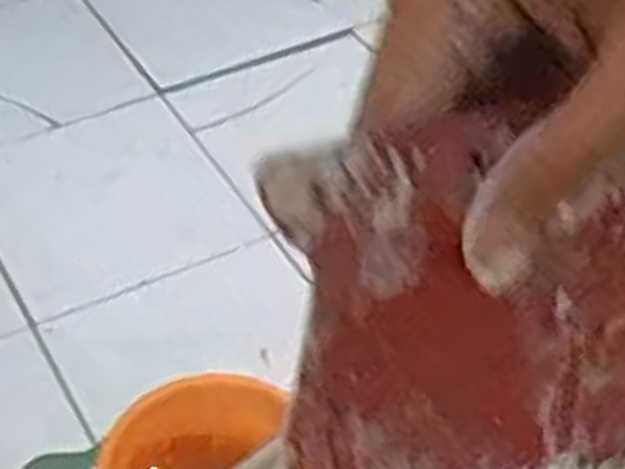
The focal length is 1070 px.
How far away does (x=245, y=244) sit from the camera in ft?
3.95

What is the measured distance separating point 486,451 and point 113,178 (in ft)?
3.44

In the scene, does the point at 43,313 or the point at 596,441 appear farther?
the point at 43,313

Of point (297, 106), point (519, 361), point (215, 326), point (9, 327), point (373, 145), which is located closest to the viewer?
point (373, 145)

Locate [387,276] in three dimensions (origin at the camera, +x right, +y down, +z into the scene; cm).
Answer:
(1.6, 0.9, 23.5)

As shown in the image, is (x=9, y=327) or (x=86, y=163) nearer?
(x=9, y=327)

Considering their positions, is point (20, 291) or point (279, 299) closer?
point (20, 291)

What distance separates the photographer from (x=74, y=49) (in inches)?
58.81

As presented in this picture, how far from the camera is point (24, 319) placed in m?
1.10

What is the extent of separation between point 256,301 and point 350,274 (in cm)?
100.9

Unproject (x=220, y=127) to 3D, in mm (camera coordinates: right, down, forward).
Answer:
(-114, -132, 1330)

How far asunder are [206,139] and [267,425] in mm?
693

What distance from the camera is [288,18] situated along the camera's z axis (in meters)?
1.66

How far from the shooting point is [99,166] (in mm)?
1279

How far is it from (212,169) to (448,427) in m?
1.05

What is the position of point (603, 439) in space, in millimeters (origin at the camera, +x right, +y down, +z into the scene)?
(70, 50, 269)

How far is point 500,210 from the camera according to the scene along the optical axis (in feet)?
0.78

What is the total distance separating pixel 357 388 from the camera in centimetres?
23.2

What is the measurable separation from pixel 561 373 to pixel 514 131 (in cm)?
5.9

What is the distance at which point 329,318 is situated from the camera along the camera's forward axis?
0.23m

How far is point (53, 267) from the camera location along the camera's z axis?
3.827 feet

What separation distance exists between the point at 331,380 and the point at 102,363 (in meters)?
0.94

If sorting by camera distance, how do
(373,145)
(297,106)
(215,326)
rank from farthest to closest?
(297,106) > (215,326) > (373,145)
